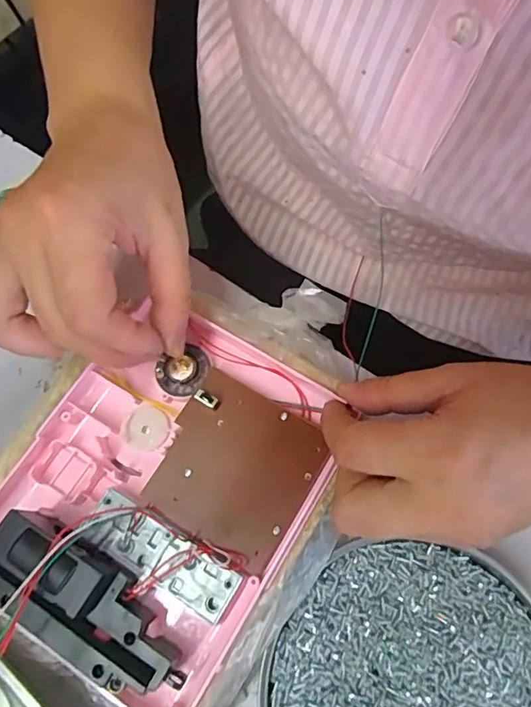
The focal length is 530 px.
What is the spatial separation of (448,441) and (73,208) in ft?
0.555

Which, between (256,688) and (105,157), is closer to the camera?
(105,157)

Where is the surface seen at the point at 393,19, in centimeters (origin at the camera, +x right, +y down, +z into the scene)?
(5.1, -13.4, 20.6)

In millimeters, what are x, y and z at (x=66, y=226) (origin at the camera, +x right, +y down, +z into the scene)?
(-75, -48, 202)

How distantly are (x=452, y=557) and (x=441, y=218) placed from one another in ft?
0.546

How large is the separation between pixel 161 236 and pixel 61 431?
11.4 centimetres

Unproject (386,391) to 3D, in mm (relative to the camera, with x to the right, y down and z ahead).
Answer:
(59, 18, 252)

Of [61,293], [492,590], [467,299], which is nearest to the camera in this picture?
[61,293]

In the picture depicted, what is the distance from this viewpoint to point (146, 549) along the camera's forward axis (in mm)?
245

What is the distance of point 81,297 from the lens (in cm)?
20.8

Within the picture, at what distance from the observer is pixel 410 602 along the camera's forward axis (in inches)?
9.88

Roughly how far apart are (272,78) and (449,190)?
0.105 m

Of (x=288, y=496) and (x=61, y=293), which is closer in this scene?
(x=61, y=293)

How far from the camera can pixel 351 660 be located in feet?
0.807

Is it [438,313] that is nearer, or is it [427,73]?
[427,73]

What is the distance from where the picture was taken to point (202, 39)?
32.0cm

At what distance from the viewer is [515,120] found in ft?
0.679

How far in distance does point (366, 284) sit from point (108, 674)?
0.266 metres

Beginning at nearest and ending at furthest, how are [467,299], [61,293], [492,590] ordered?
[61,293] → [492,590] → [467,299]

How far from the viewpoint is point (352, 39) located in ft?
0.697

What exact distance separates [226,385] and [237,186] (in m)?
0.154

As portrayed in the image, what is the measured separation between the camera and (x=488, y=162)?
222mm

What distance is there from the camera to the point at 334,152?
0.255 m
